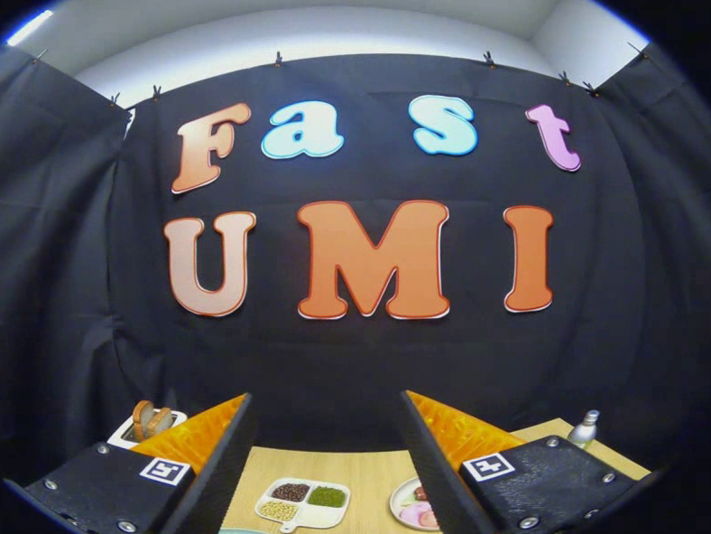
Input: Let me know the depth of point <209, 153>. Tell me briefly.
Output: Roughly 74.5 centimetres.
Input: Relative to point <204, 470>, how far back does point <239, 135> sit? Tell me briefly.
Output: It's 67.2 centimetres deeper.
Input: distance point <112, 229> and point <204, 470>
Tell me briefly.
Output: They're about 104.6 centimetres apart.
Input: How far away does point <575, 334> sit from the point where this was shot? Tell me briefly.
Output: Estimated at 66.5 centimetres.
Input: does point <112, 229> exceed 200 centimetres in distance from the camera
Return a boolean.
Output: False
Input: What's the distance from my viewpoint to point <206, 454>? Tell me briefly.
Output: About 7.5 centimetres.
Input: Range to point <85, 300>? Tell me briefly.
Output: The camera is 66.1 centimetres from point <85, 300>.
Input: What's the straight distance from point <209, 153> over to point <239, 135>? Tell me briefly.
Output: Estimated: 10.9 centimetres.
